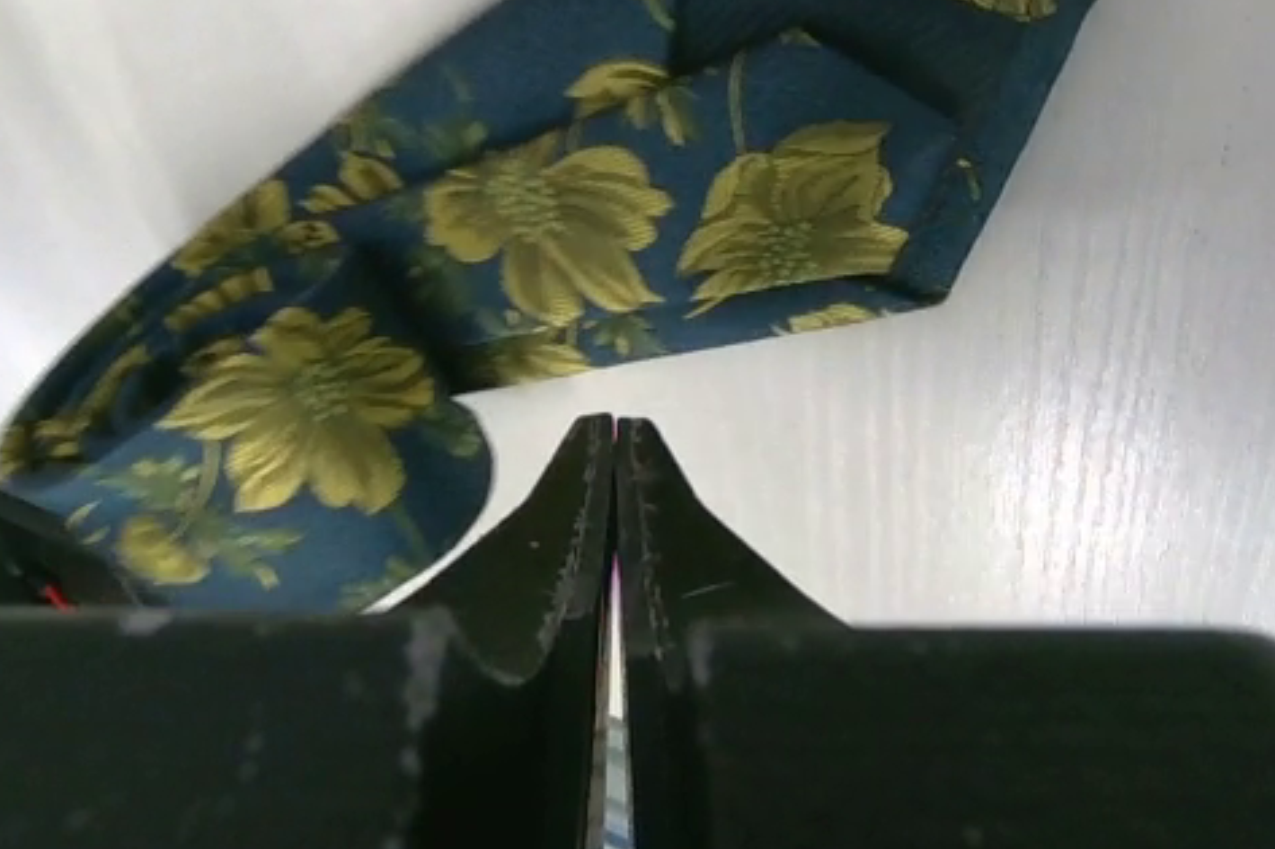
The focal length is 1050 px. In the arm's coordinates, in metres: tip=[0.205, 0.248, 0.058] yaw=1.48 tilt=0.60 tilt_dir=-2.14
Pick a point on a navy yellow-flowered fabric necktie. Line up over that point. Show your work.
Navy yellow-flowered fabric necktie: at (742, 125)
Going straight down, the gripper lands at: (729, 338)
Gap right in the picture ≈ -0.002 m
Gap up in the picture ≈ 0.039 m
Picture right, in the arm's axes = (cos(yaw), sin(yaw)) = (cos(1.48), sin(1.48)) = (0.091, 0.996)
Picture up, in the arm's axes = (-sin(yaw), cos(yaw)) = (-0.996, 0.091)
Move = gap right * picture right + gap up * picture up = -0.002 * (0.091, 0.996) + 0.039 * (-0.996, 0.091) = (-0.039, 0.002) m
Target = tip + move = (0.205, 0.248) + (-0.039, 0.002) = (0.166, 0.250) m
Length of the move = sqrt((-0.039)^2 + 0.002^2) = 0.039 m
Already lined up (within 0.02 m)? 0.039 >= 0.02, so no
